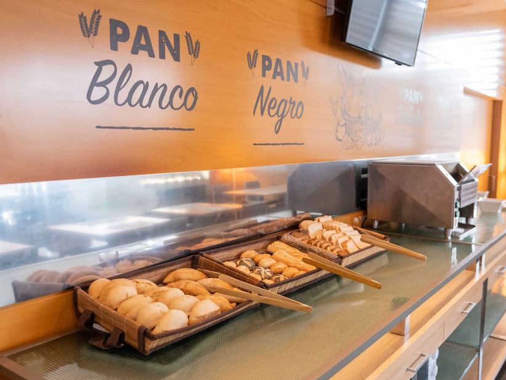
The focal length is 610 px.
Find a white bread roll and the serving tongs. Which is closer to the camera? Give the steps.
White bread roll: at (172, 321), depth ≈ 148.9 cm
Serving tongs: at (259, 295), depth ≈ 168.5 cm
Comparison: 148.9 < 168.5
Answer: white bread roll
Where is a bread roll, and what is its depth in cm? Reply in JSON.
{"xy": [184, 275], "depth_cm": 179.8}
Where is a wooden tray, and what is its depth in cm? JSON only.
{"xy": [130, 326], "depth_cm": 145.2}
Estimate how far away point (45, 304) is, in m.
1.57
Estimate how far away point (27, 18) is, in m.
1.47
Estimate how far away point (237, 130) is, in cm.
205.8
